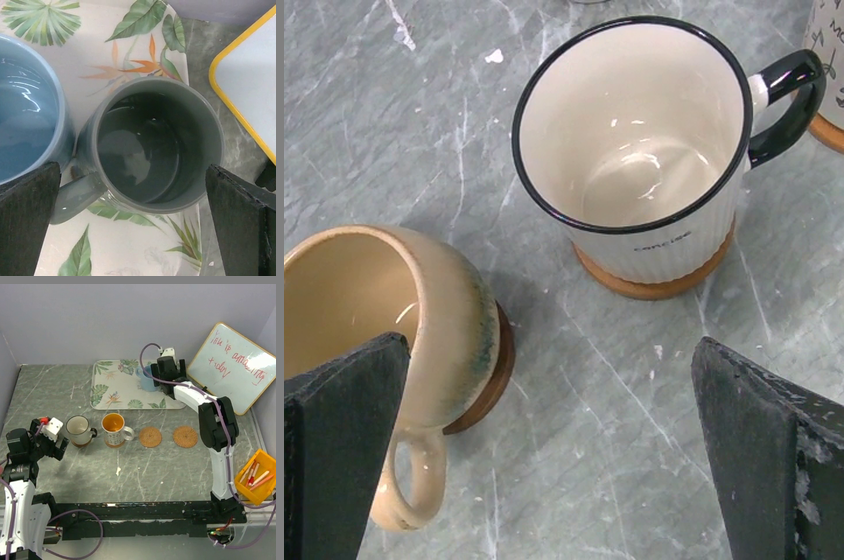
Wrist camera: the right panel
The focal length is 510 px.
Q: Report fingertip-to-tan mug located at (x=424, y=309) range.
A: That's about 7.2cm.
